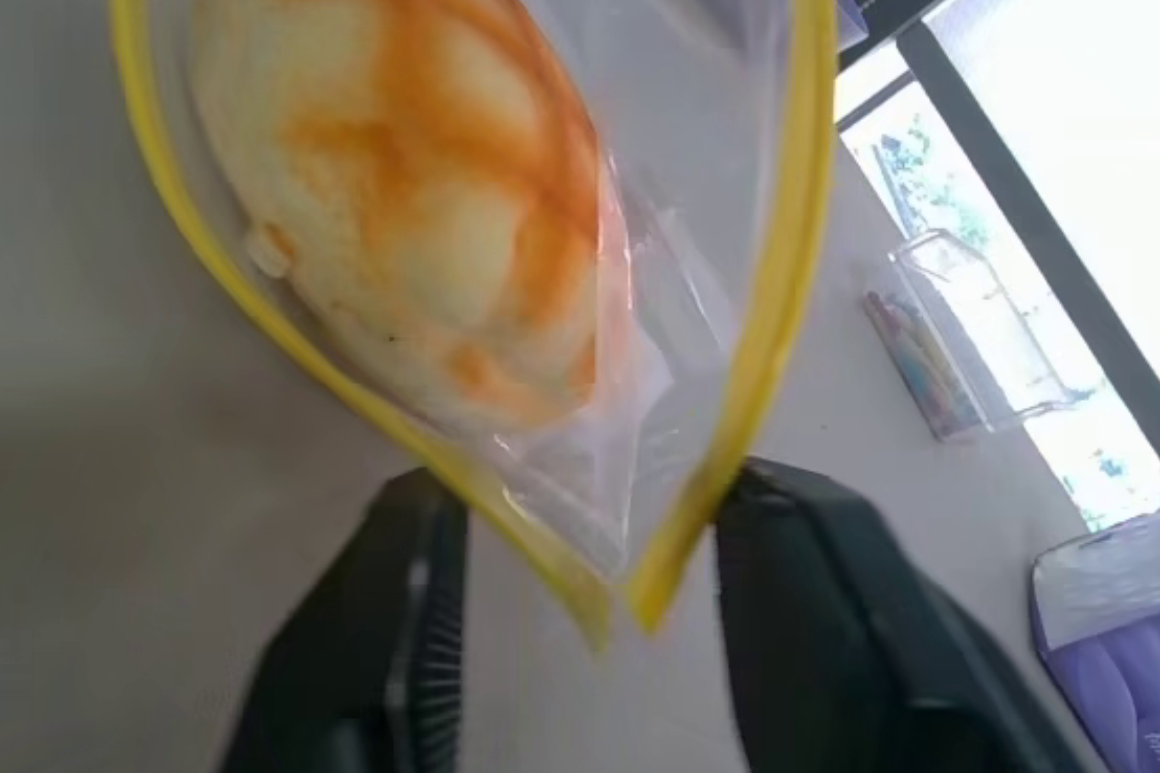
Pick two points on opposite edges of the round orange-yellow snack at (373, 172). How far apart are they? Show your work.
Real size ~ 5.0 cm
Endpoints: (225, 172), (601, 172)
Size in the image = 601 - 225 = 376 px
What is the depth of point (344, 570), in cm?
7.3
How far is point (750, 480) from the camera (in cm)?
8.6
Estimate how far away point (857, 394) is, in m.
0.360
